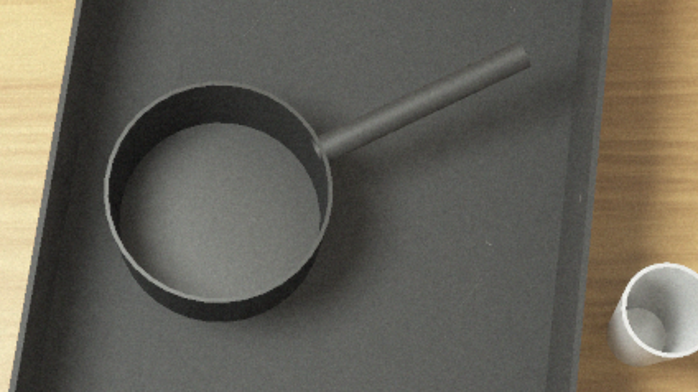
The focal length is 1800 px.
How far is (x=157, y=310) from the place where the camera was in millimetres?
1406

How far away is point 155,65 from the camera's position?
145.6 centimetres

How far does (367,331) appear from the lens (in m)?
1.411

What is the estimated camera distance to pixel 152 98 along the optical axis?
1449 millimetres

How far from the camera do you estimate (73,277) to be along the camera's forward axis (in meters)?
1.409

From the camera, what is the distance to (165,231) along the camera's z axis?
141.8cm

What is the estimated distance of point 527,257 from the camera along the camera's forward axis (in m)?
1.434

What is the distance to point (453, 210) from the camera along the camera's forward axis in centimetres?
144.0
